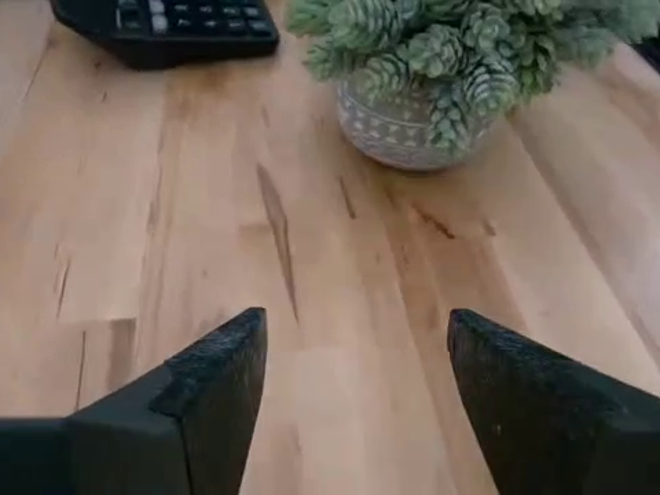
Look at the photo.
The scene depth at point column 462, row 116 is 8.3 inches.
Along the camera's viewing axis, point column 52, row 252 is 8.3 inches out.
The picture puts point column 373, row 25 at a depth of 7.4 inches.
